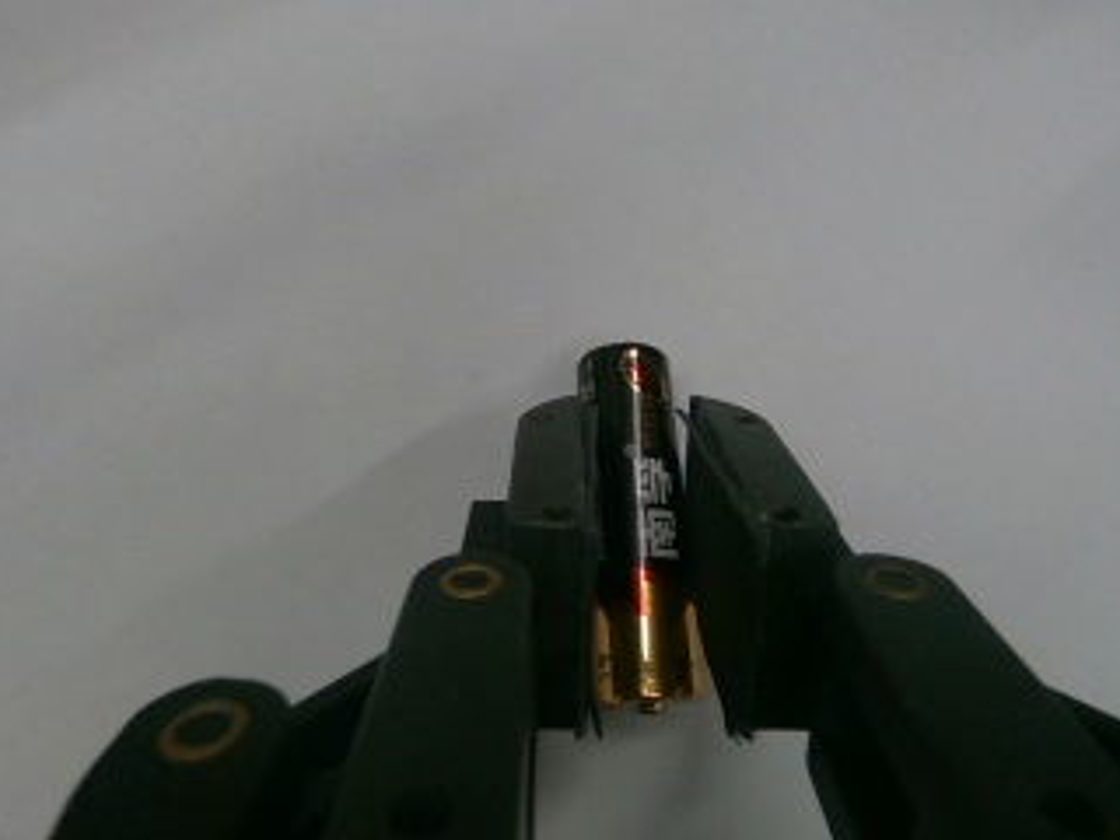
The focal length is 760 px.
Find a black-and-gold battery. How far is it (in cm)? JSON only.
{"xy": [645, 642], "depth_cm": 8.6}
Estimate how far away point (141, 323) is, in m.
0.119
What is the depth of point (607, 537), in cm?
9.3
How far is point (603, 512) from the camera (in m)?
0.094
